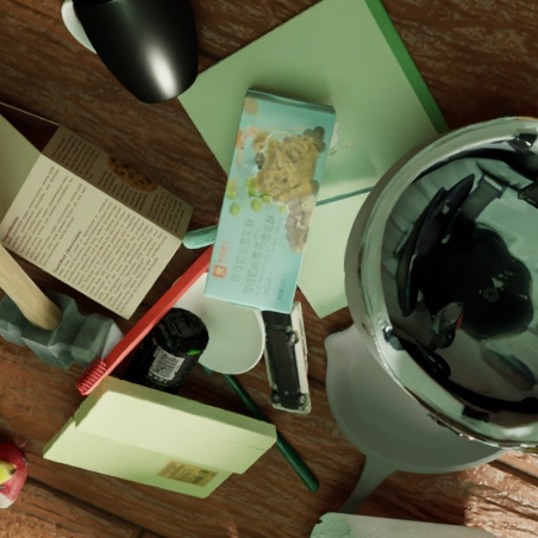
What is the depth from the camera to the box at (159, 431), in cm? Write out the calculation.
Opposite edges: (69, 417), (252, 464)
True span across the line of sight ≈ 17.9 cm
Apparent span = √((252 − 69)² + (464 − 417)²) = 189 px
Focal length ≈ 1090 px
Depth = focal length × true span / apparent span = 1090 × 17.9 / 189 = 103.2 cm
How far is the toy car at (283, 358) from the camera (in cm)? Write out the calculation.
Opposite edges: (295, 301), (305, 414)
True span across the line of sight ≈ 10.4 cm
Apparent span = √((305 − 295)² + (414 − 301)²) = 113 px
Depth = focal length × true span / apparent span = 1090 × 10.4 / 113 = 100.3 cm
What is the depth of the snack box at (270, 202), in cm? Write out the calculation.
Opposite edges: (292, 99), (244, 307)
True span across the line of sight ≈ 17.5 cm
Apparent span = √((292 − 244)² + (307 − 99)²) = 213 px
Depth = focal length × true span / apparent span = 1090 × 17.5 / 213 = 89.6 cm
